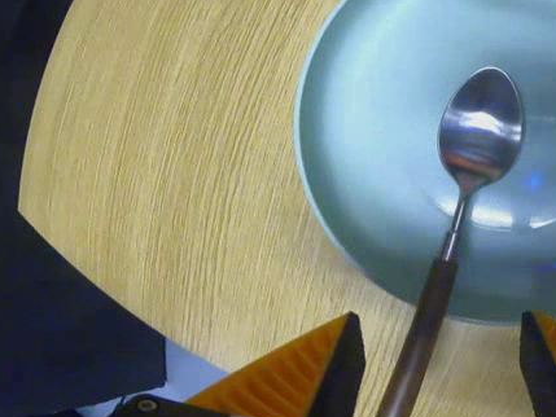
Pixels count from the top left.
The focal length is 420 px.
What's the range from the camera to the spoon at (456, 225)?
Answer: 19.1cm
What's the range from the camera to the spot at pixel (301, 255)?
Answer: 25.5cm
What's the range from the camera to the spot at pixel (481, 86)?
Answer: 18.3cm
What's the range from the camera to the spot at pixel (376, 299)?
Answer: 23.2cm
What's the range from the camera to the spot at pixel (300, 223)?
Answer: 25.3cm
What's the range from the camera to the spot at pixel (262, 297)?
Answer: 27.3cm
